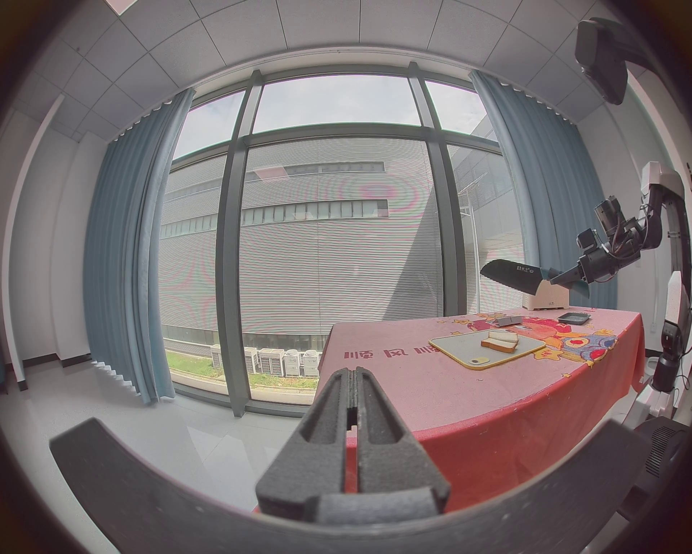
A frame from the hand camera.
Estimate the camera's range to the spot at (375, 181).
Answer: about 9.0 in
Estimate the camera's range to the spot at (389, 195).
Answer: about 9.0 in
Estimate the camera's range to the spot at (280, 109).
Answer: about 8.9 in
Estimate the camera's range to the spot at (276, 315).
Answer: about 9.0 in
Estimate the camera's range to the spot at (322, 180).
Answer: about 9.0 in
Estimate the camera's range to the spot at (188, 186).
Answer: about 8.7 in
